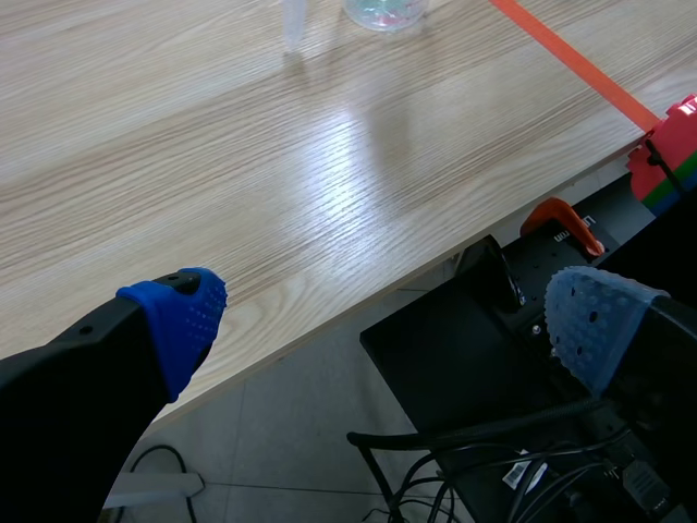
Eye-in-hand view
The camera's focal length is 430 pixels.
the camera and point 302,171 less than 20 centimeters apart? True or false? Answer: False
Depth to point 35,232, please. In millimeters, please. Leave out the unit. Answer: 276
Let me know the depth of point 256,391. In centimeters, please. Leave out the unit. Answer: 100.6
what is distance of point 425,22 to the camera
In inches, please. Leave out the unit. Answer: 14.5
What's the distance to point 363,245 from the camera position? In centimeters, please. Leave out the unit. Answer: 27.5
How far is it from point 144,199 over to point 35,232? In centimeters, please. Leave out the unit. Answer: 7.1
